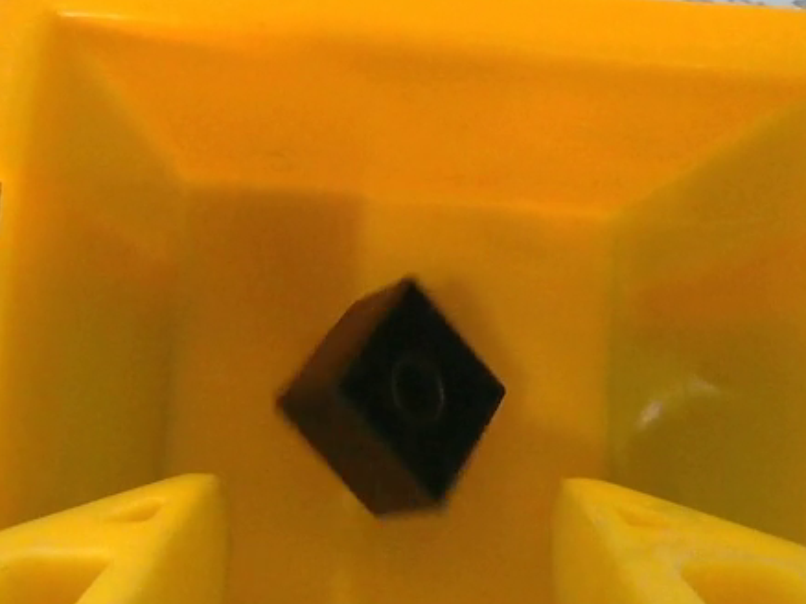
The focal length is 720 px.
[request] How far must the fingertips go to be at the orange bin at (74, 185)? In cm, please.
[reply] 6.3 centimeters
